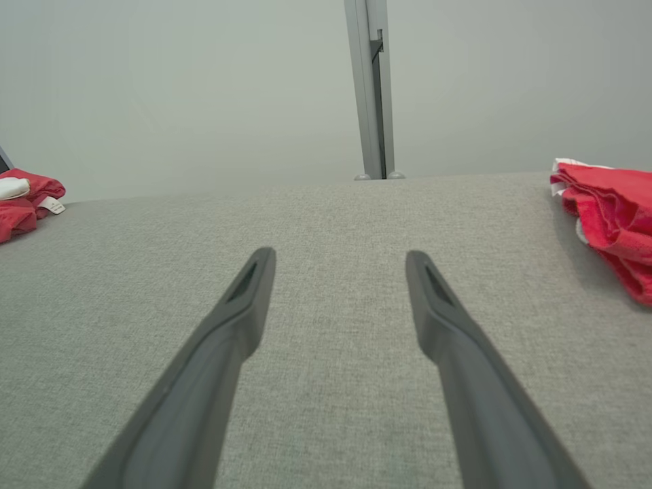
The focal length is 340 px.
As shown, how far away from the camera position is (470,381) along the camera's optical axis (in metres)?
0.065

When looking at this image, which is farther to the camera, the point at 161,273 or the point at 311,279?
the point at 161,273

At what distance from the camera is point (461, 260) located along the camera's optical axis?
241 millimetres

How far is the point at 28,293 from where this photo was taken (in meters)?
0.307

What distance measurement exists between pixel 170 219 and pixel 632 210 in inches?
16.51

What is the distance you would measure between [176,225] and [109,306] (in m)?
0.127

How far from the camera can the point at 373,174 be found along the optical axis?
699mm

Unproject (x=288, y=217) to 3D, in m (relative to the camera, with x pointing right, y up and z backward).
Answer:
(-0.038, 0.028, -0.342)

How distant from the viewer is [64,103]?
2.545ft

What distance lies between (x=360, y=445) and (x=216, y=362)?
116 millimetres

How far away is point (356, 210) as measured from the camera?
332mm

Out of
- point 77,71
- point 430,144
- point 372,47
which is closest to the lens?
point 372,47

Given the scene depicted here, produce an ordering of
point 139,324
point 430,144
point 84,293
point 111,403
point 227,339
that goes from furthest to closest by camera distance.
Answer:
point 430,144 → point 84,293 → point 139,324 → point 111,403 → point 227,339

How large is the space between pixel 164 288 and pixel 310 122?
48.9cm

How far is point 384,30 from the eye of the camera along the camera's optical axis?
542 millimetres

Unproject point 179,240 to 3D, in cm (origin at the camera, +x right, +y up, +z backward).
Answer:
(-14.6, 0.5, -33.9)

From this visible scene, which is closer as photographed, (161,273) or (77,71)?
(161,273)

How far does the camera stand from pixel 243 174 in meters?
0.771

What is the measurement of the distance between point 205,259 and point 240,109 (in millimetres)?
485

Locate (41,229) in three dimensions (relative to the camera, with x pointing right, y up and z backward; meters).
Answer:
(-0.374, 0.019, -0.443)

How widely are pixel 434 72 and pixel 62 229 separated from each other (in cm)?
60.6

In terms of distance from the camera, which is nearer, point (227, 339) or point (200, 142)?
point (227, 339)

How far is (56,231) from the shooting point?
1.398 ft
